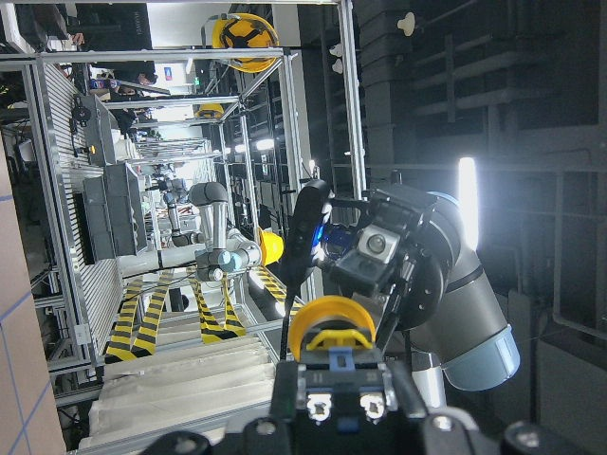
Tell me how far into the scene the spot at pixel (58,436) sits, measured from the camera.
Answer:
Estimated at 1159 mm.
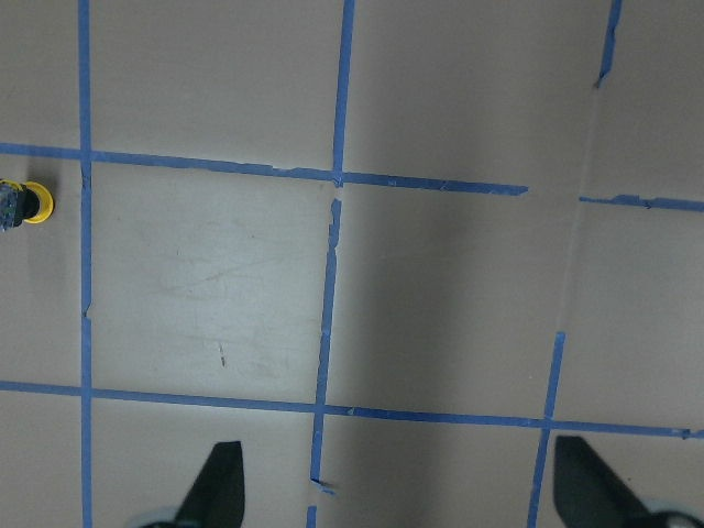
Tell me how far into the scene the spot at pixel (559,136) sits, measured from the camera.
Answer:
Estimated at 490 mm.
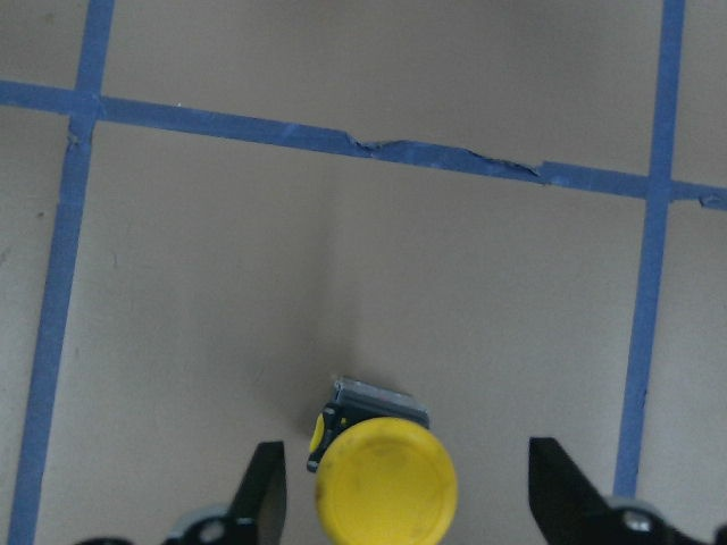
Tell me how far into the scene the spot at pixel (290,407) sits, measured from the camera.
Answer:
Estimated at 212 mm.
